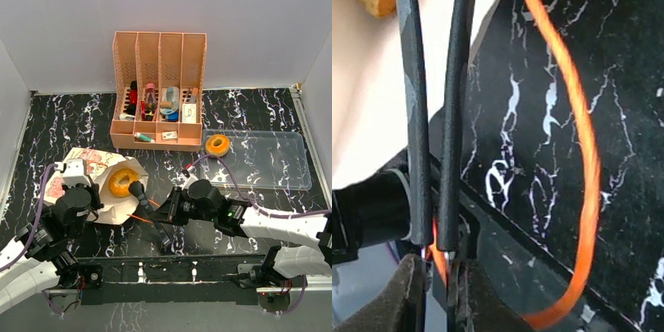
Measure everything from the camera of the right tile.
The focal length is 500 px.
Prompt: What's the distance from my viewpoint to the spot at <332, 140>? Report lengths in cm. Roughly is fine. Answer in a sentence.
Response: The distance between the lens and the spot at <332, 140> is 25 centimeters.

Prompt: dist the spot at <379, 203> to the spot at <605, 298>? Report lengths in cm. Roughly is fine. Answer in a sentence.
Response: The spot at <379, 203> and the spot at <605, 298> are 21 centimeters apart.

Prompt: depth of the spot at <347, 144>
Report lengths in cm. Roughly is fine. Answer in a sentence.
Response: Along the camera's viewing axis, the spot at <347, 144> is 24 centimeters out.

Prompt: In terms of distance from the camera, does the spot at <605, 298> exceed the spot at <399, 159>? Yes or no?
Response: No.

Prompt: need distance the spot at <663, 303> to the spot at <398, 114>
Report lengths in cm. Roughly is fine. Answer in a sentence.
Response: The distance separating the spot at <663, 303> and the spot at <398, 114> is roughly 15 centimeters.

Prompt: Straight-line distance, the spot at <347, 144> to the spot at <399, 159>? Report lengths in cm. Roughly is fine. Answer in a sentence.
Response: A straight line from the spot at <347, 144> to the spot at <399, 159> would be 20 centimeters long.

